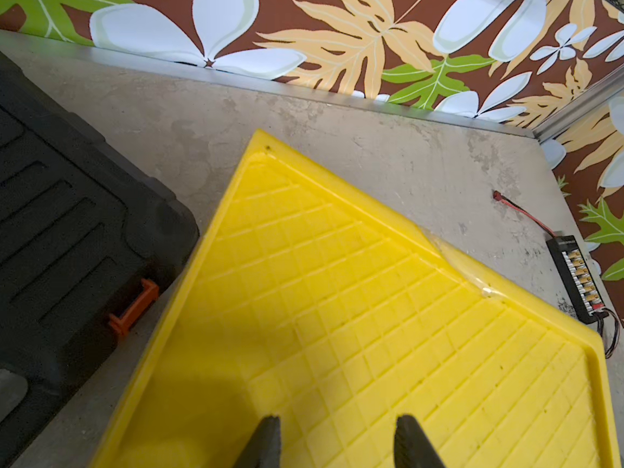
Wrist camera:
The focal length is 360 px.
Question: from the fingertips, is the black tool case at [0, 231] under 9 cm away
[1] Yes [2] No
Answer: [2]

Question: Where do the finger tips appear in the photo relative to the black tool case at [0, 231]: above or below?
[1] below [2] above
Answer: [1]

